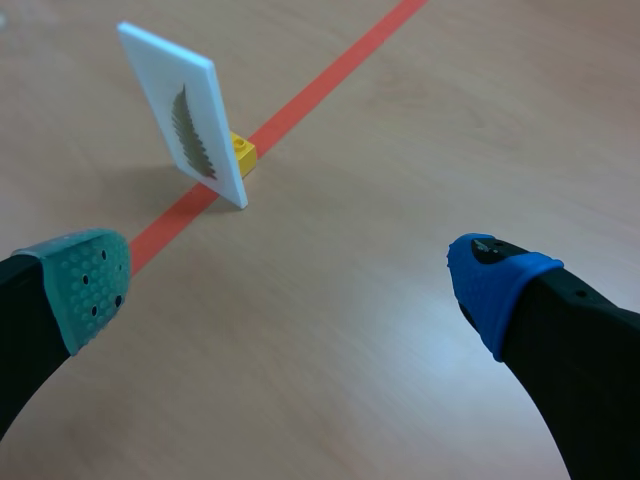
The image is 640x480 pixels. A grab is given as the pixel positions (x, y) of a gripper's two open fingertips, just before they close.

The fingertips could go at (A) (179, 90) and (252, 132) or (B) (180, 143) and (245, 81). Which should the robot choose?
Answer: B

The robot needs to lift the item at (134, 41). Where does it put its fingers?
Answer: [[154, 129], [224, 68]]

